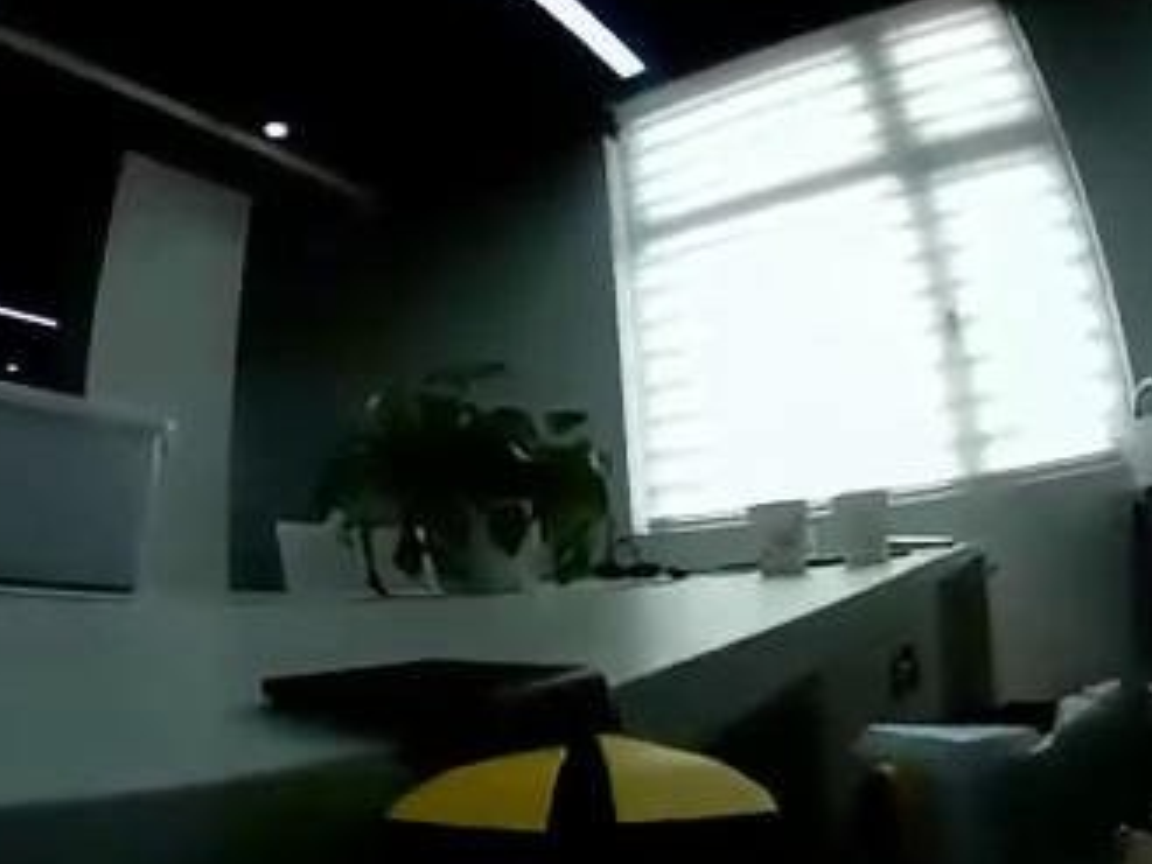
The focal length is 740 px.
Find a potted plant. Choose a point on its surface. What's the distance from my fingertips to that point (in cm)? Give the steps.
Where the fingertips would meet: at (568, 672), depth ~ 12.4 cm
Potted plant: at (477, 480), depth ~ 97.5 cm
Forward = object depth - fingertip depth = 97.5 - 12.4 = 85.1 cm
Right of the fingertips ~ -13.7 cm
Down from the fingertips ~ 7.5 cm
Total distance = sqrt(forward**2 + right**2 + down**2) = sqrt(85.1**2 + (-13.7)**2 + 7.5**2) = 86.5 cm
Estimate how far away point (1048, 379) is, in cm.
189.6
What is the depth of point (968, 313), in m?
2.079
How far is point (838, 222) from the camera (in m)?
2.399
